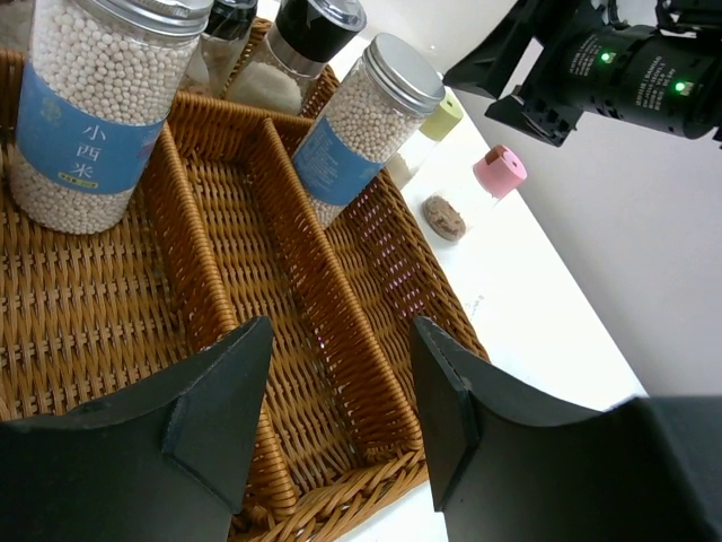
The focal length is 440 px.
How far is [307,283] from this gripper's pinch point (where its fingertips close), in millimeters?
160

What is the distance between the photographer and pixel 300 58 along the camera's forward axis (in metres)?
0.325

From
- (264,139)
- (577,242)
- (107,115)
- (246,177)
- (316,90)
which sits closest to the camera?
(107,115)

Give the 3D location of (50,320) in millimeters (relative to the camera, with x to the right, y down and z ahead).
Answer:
(-152, 21, 219)

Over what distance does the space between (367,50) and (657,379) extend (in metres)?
0.672

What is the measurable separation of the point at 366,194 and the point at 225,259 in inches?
5.66

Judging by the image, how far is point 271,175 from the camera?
1.079ft

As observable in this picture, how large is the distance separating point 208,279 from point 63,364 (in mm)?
80

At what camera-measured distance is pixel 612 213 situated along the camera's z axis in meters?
0.695

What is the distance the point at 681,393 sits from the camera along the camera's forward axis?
2.106 ft

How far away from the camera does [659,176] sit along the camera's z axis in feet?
2.123

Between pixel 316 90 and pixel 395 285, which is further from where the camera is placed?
pixel 316 90

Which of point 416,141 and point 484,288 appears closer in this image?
point 416,141

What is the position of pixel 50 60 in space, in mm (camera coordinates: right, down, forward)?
(-120, -86, 173)

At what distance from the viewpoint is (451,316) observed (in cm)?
33.3

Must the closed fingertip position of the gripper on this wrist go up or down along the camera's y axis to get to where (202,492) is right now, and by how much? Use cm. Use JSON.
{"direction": "down", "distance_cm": 2.6}

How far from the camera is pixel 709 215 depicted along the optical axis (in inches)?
23.95

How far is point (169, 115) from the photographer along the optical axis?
0.945ft

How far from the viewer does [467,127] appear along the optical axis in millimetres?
758

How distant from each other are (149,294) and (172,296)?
13 millimetres

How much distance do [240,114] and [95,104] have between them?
5.55 inches

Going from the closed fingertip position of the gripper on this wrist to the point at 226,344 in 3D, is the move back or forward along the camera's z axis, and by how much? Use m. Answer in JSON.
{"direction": "back", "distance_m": 0.036}

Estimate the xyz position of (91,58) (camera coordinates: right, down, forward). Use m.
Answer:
(-0.101, -0.085, 0.169)

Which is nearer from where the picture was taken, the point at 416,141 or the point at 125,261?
the point at 125,261

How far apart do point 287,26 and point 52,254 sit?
216mm

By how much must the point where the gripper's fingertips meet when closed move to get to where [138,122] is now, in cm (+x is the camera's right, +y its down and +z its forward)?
(-9.3, -8.7, 5.0)

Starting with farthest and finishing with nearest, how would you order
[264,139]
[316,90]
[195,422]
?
[316,90]
[264,139]
[195,422]
